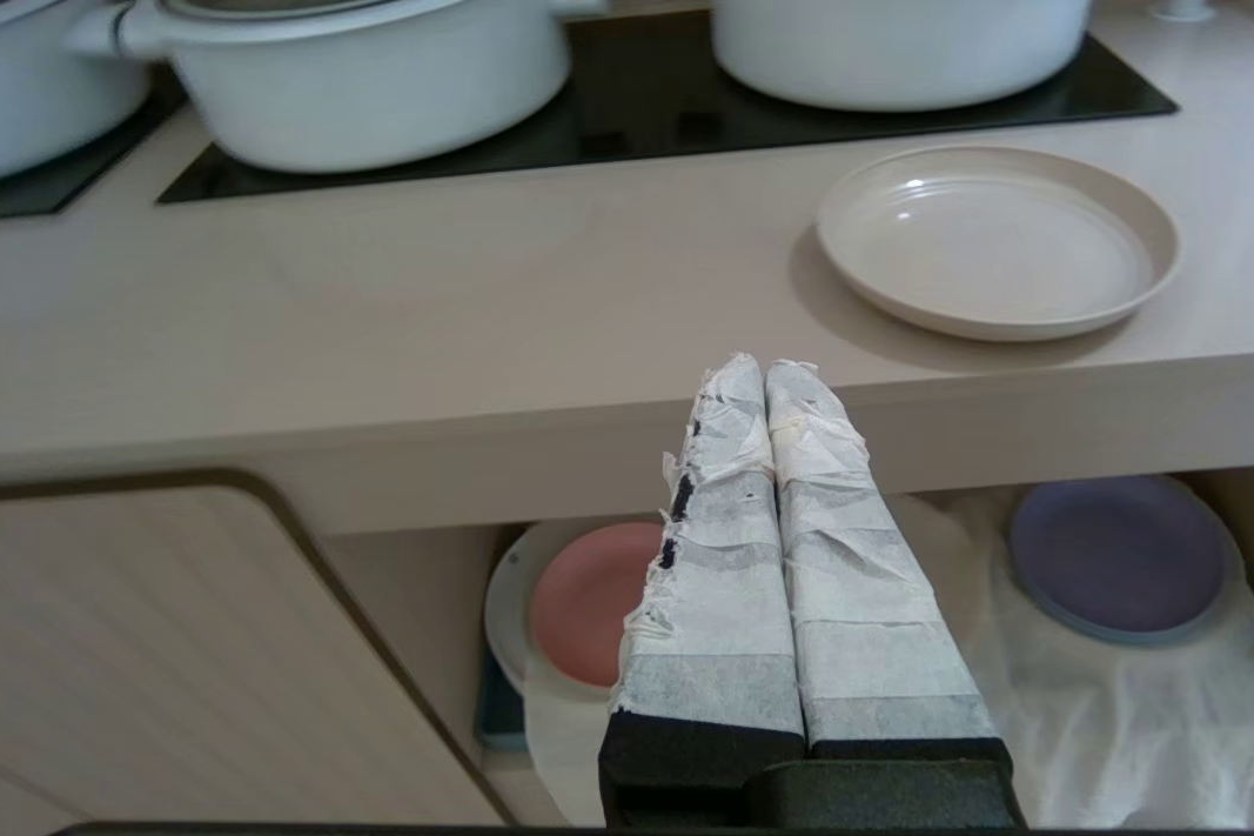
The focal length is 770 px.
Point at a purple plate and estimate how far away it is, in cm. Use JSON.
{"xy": [1115, 553], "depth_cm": 78.8}
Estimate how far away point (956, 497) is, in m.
0.85
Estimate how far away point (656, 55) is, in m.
0.74
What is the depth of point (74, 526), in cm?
45.7
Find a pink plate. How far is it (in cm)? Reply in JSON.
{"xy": [594, 600], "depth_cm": 81.2}
